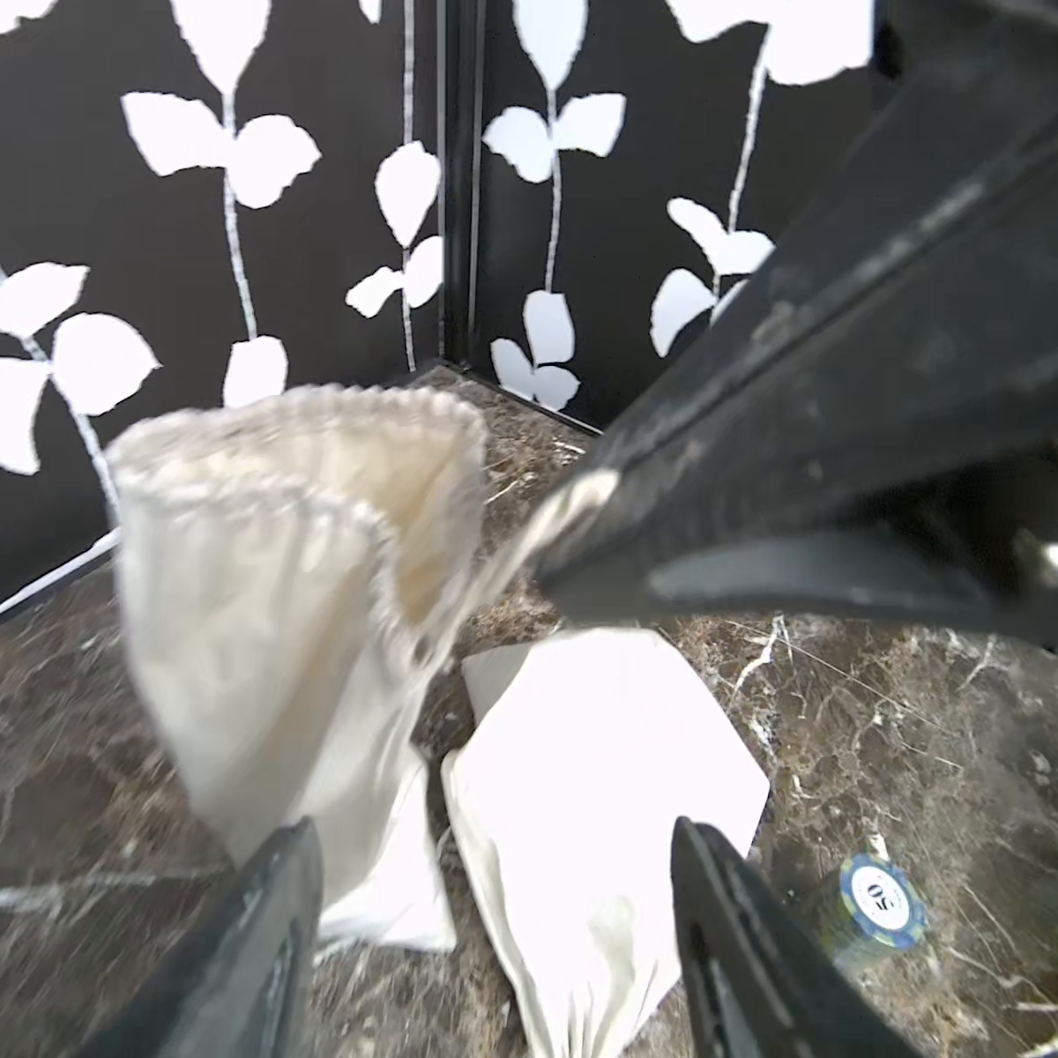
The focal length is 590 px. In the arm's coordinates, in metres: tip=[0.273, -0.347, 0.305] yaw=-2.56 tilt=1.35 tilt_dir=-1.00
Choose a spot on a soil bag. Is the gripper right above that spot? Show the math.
Soil bag: at (282, 586)
Going straight down, the gripper lands: below the image
Gap right in the image ≈ -0.060 m
Gap up in the image ≈ 0.081 m
Image right, in the arm's axes = (cos(yaw), sin(yaw)) = (cos(-2.56), sin(-2.56)) = (-0.836, -0.549)
Image up, in the arm's axes = (-sin(yaw), cos(yaw)) = (0.549, -0.836)
Move = gap right · image right + gap up · image up = -0.060 · (-0.836, -0.549) + 0.081 · (0.549, -0.836) = (0.095, -0.035) m
New position = tip + move = (0.273, -0.347) + (0.095, -0.035) = (0.368, -0.382) m
Distance to move = √(0.095² + (-0.035)²) = 0.101 m
Lined up (within 0.02 m)? 0.101 ≥ 0.02, so no
